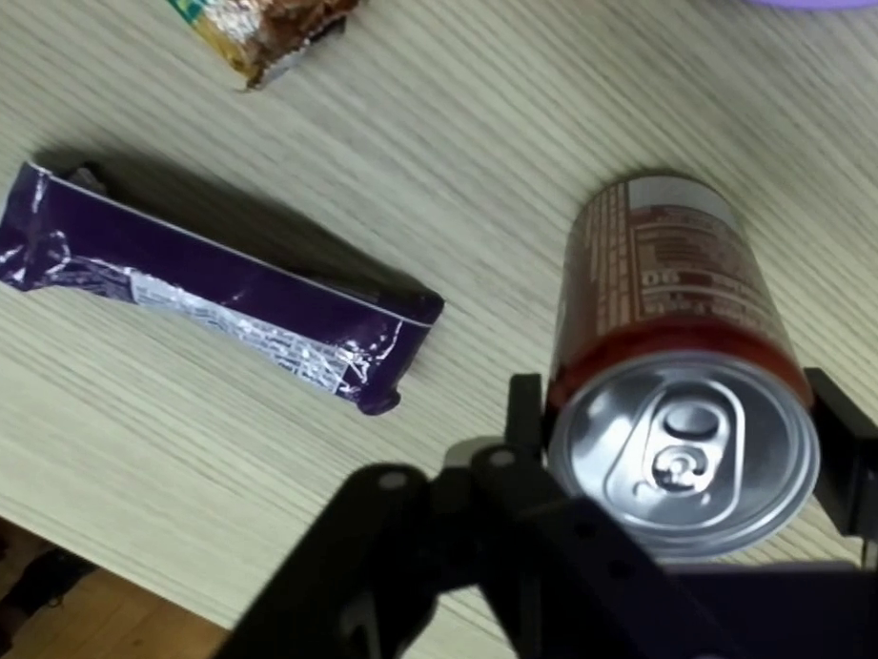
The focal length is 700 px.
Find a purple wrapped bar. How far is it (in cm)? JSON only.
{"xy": [218, 286], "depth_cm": 21.7}
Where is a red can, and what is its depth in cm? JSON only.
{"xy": [675, 257], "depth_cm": 16.1}
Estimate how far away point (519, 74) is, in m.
0.205
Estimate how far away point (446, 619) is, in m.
0.319
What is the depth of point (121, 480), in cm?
30.3
